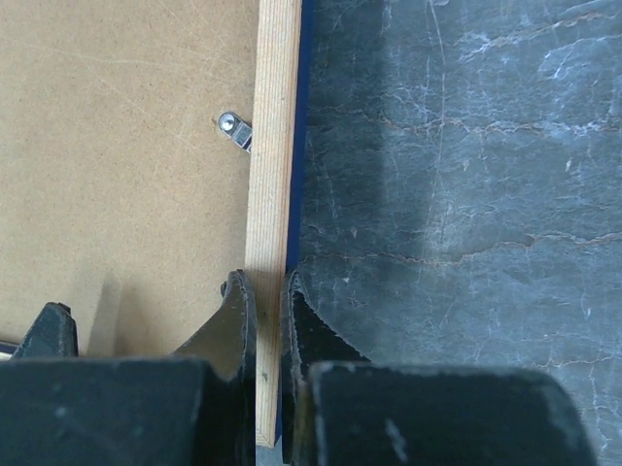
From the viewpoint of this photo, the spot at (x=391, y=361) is 0.214 meters away.
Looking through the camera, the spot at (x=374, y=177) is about 0.199 meters away.
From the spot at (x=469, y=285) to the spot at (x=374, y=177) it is 0.066 meters.
